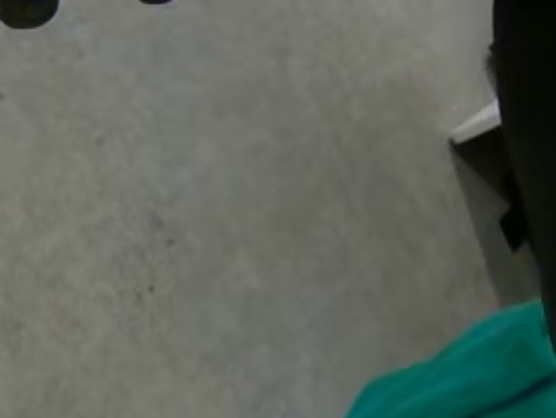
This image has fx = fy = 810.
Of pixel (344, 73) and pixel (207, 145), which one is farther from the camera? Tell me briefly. Pixel (344, 73), I'd say.
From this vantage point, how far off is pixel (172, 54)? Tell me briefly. Pixel (172, 54) sits about 1036mm away.
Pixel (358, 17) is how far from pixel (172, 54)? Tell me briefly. ~485mm
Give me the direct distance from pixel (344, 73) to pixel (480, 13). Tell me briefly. Roughly 593mm.
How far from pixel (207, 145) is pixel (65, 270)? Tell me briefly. 300mm
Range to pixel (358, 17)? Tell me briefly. Roughly 1424mm from the viewpoint.
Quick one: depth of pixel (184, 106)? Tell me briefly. Maybe 1025mm.
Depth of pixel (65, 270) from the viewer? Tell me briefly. Estimated at 795mm.
